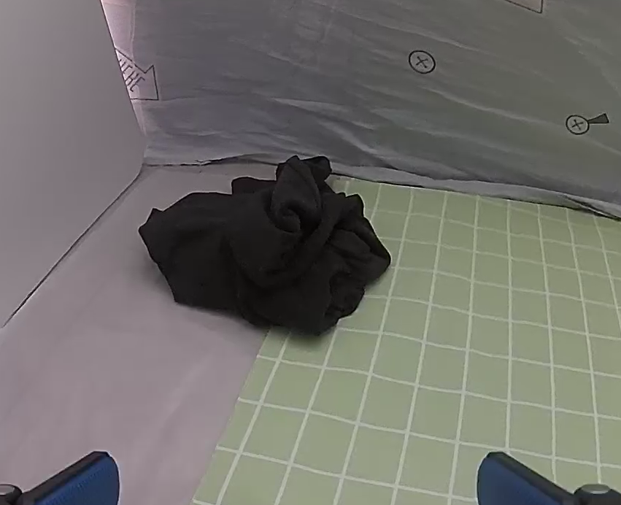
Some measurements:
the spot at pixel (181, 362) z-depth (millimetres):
478
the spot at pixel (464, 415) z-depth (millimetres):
424
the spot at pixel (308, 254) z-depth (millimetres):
501
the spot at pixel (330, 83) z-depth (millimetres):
662
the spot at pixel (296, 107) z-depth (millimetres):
692
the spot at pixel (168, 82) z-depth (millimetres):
714
